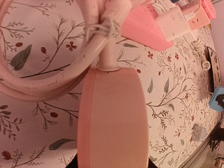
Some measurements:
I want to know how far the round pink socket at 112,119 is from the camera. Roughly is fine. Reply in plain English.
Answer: Close to 0.06 meters.
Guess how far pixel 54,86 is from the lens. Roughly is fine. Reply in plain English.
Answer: The depth is 0.07 meters.
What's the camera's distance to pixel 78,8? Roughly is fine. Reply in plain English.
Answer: Estimated at 0.14 meters.
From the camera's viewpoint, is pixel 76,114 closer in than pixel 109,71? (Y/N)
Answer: N
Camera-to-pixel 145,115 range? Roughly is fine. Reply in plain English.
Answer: It's roughly 0.06 meters from the lens.
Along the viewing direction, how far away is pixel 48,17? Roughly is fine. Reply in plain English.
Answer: Close to 0.12 meters.
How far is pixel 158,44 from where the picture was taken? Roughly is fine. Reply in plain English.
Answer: Close to 0.17 meters.
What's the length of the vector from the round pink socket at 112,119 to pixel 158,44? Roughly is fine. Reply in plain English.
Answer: Just about 0.15 meters.
